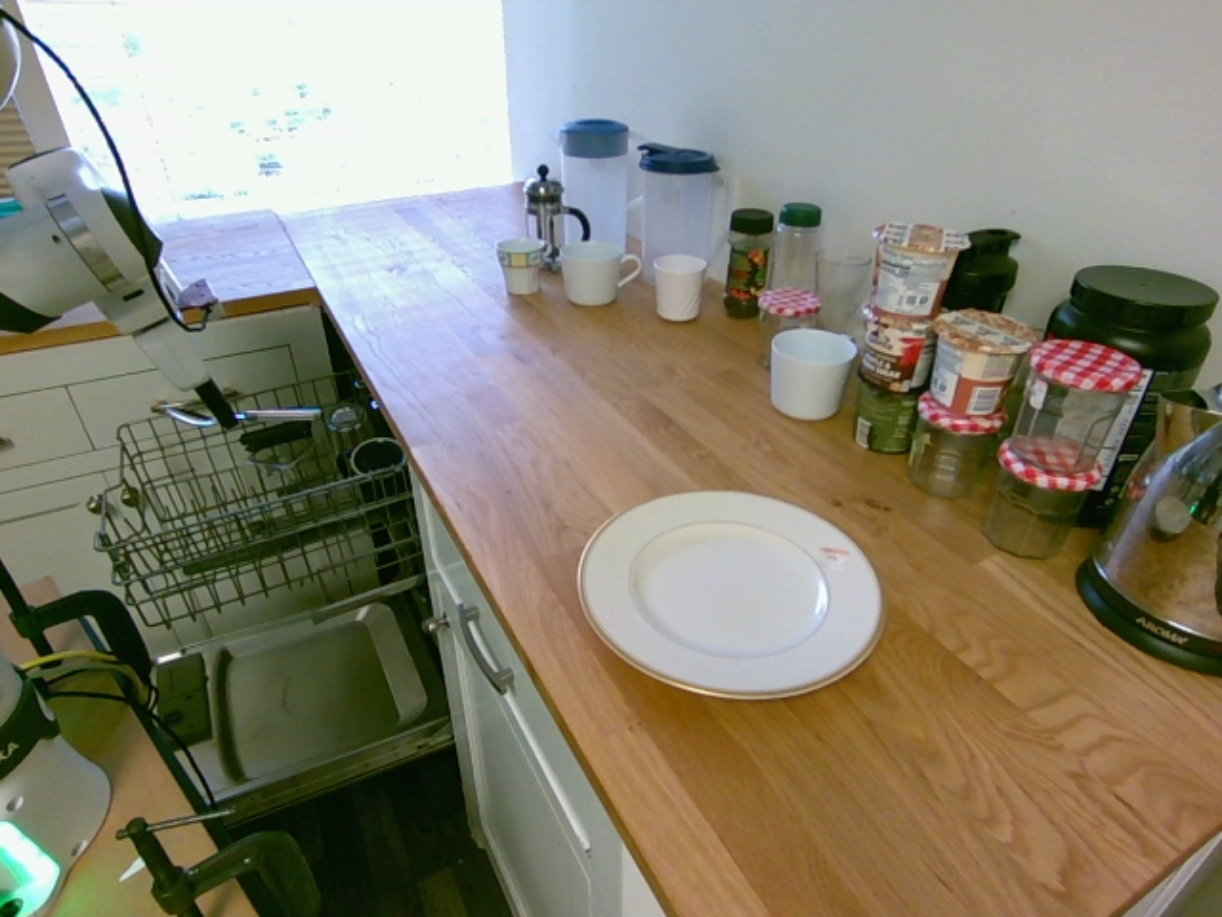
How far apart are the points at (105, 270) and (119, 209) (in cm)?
6.1
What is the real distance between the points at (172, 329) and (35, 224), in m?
0.155
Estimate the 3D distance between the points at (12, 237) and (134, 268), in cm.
9.7
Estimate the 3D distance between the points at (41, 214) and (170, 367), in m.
0.186
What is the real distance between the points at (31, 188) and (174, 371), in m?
0.216
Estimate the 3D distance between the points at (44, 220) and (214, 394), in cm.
28.3
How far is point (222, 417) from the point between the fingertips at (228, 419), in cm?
1.4
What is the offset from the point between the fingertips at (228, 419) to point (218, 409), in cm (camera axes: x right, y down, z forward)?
0.0, -1.1, -2.3
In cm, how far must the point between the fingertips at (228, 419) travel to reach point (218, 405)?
3.0
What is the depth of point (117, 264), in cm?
72.7
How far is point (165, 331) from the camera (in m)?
0.810
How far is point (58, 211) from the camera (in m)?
0.698
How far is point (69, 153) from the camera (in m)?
0.752
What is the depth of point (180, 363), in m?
0.824
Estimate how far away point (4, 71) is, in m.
0.549
